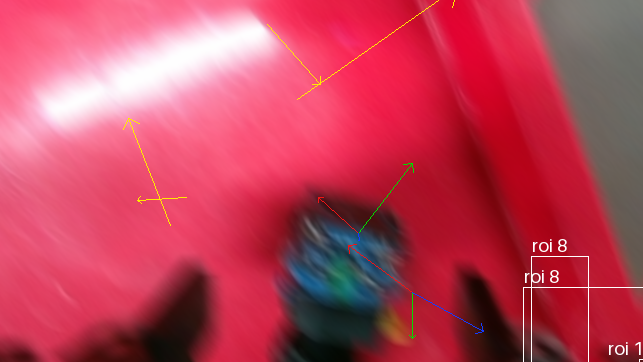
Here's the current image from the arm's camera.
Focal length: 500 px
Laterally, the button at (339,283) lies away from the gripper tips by 0.1 inches right.
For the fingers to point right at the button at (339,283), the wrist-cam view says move up.
